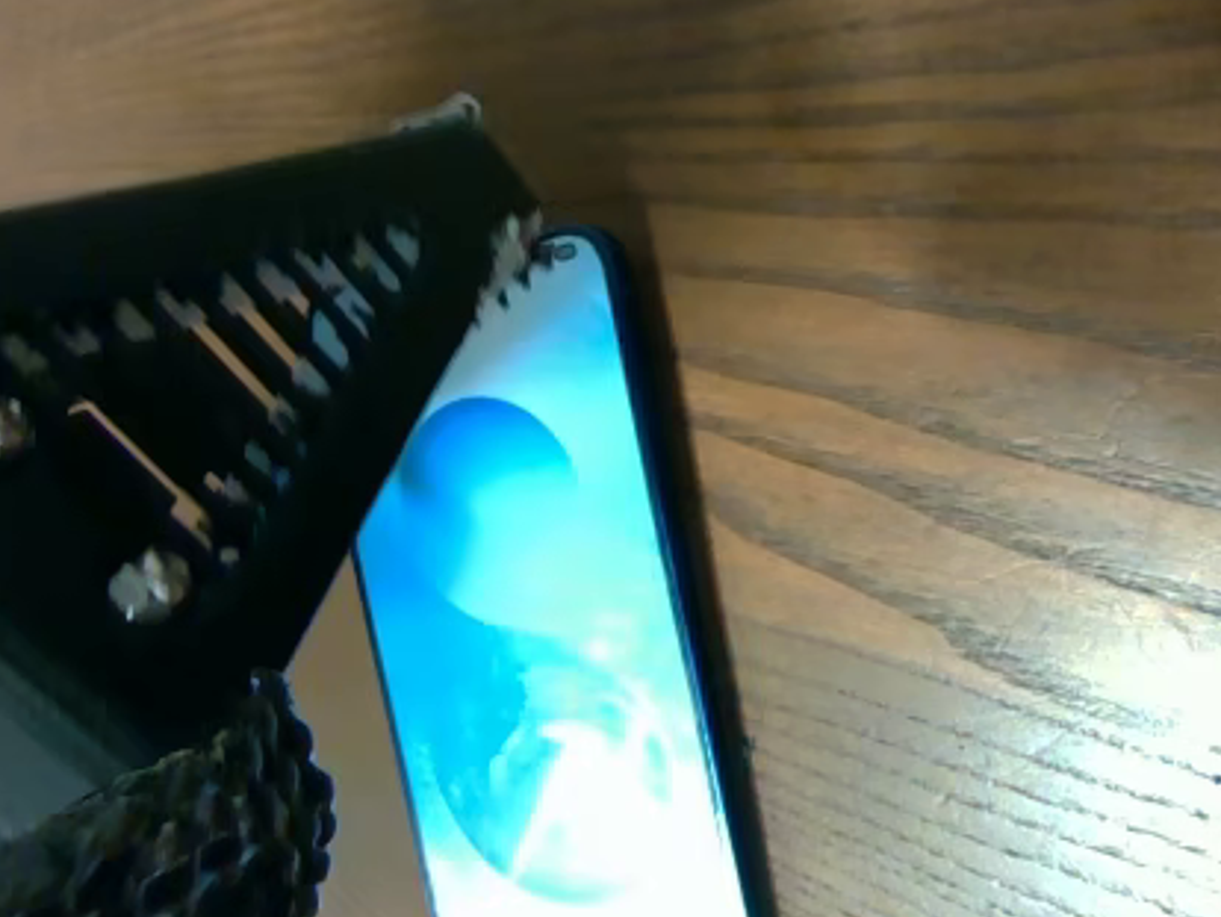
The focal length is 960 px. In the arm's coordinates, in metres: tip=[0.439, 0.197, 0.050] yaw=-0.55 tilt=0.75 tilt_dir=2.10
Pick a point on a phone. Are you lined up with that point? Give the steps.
Phone: pixel (535, 594)
Where the gripper would land if lowered vertically: (1011, 607)
Offset right in the image ≈ -0.098 m
Offset up in the image ≈ -0.016 m
Image right, in the arm's axes = (cos(yaw), sin(yaw)) = (cos(-0.55), sin(-0.55)) = (0.853, -0.523)
Image up, in the arm's axes = (-sin(yaw), cos(yaw)) = (0.523, 0.853)
Move = offset right · image right + offset up · image up = -0.098 · (0.853, -0.523) + (-0.016) · (0.523, 0.853) = (-0.092, 0.038) m
Goal = tip + move = (0.439, 0.197) + (-0.092, 0.038) = (0.347, 0.235) m
Distance to move = √((-0.092)² + 0.038²) = 0.100 m
Lined up (within 0.02 m)? 0.100 ≥ 0.02, so no
